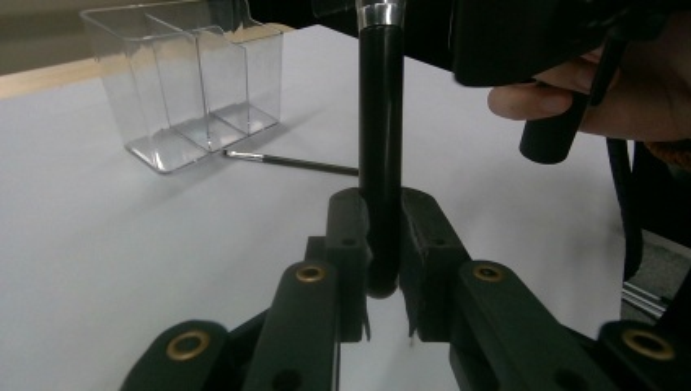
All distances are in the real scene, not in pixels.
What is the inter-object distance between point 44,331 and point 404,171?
0.851ft

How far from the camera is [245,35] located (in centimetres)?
30.5

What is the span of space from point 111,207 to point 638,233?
39.9cm

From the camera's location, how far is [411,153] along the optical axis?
338mm

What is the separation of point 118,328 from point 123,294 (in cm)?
2.0

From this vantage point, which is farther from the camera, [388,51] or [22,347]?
[22,347]

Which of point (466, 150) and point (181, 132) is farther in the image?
point (466, 150)

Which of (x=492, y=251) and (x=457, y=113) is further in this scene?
(x=457, y=113)

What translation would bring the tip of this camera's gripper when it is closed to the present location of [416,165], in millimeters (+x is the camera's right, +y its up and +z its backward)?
(55, 36, -210)

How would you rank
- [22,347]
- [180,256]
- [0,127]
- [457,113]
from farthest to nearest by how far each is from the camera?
[457,113], [0,127], [180,256], [22,347]

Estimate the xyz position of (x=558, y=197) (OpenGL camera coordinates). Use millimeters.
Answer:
(192, -2, -318)

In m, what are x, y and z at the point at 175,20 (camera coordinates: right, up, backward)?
(-0.131, 0.135, -0.269)

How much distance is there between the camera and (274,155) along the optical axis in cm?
30.4

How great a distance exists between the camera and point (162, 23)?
0.803 feet

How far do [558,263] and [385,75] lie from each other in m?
0.24

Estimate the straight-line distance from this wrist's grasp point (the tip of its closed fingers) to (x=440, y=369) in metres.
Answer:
0.12

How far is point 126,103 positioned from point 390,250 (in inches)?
9.41

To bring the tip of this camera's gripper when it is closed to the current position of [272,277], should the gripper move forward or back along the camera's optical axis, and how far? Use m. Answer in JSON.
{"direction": "forward", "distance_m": 0.098}

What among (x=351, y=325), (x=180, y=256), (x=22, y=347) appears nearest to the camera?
(x=351, y=325)

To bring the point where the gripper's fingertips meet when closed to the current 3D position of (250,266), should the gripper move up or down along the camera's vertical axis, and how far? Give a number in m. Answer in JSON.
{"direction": "down", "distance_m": 0.035}

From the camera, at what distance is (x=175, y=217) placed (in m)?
0.23

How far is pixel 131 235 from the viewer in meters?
0.22

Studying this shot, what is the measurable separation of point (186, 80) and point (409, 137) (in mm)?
212

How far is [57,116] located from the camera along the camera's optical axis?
11.87 inches

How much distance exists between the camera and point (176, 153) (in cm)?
26.3

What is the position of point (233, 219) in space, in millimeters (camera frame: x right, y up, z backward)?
(-77, -16, -242)

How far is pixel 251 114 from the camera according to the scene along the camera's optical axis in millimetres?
305
